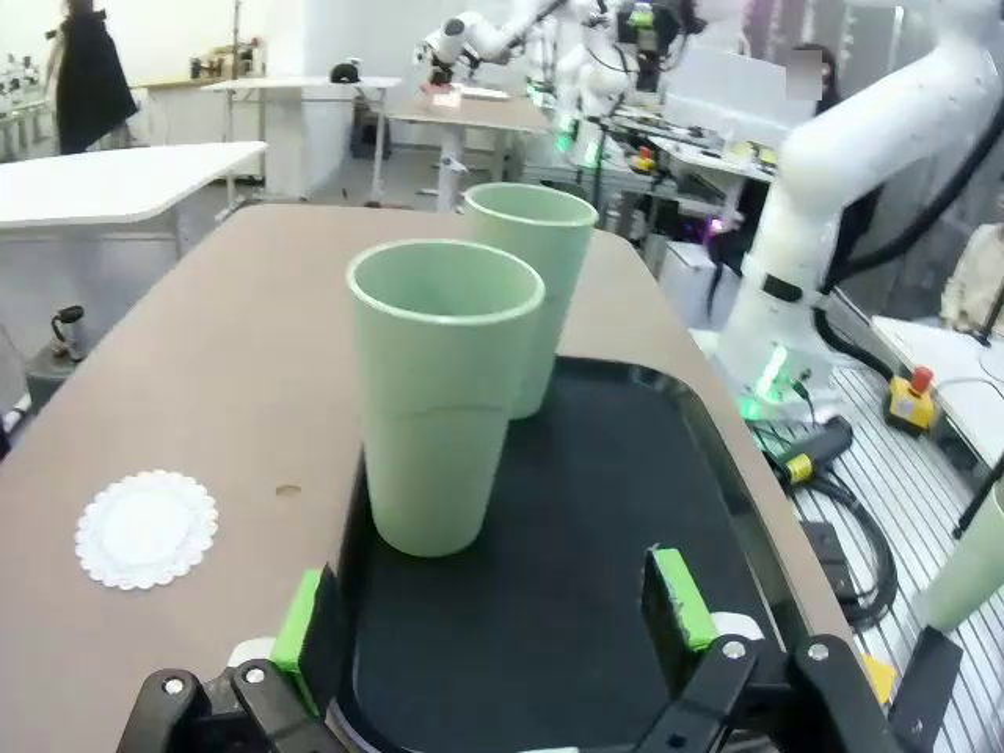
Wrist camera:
What's the biggest dimension of the green cup @ (441,458)?
Answer:
0.165 m
Does the green cup @ (441,458) fit in 0.2 m of space side to side?
Answer:
yes
How much distance lies between the green cup @ (441,458) and the tray @ (507,643), point to point?
Answer:
0.104 m
